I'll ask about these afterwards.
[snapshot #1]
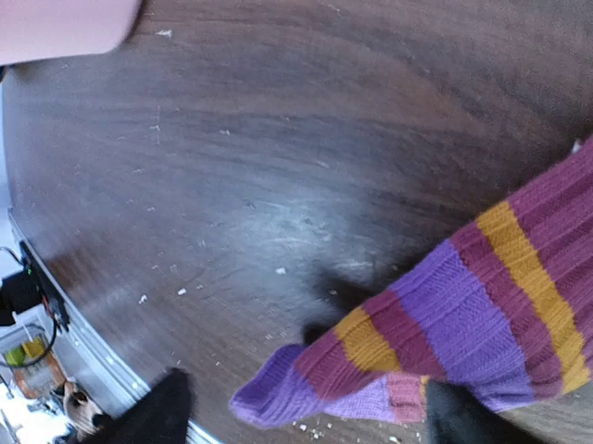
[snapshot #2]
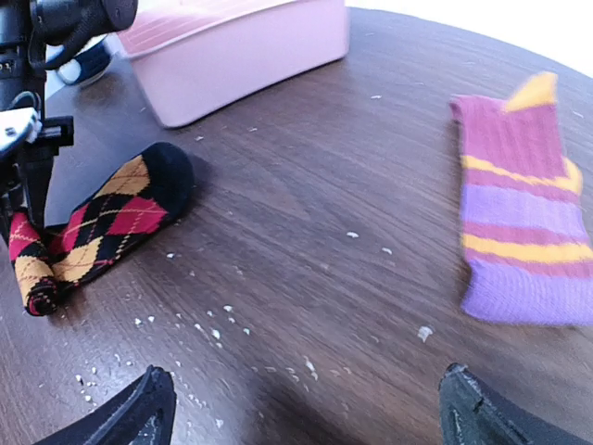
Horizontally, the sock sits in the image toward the right.
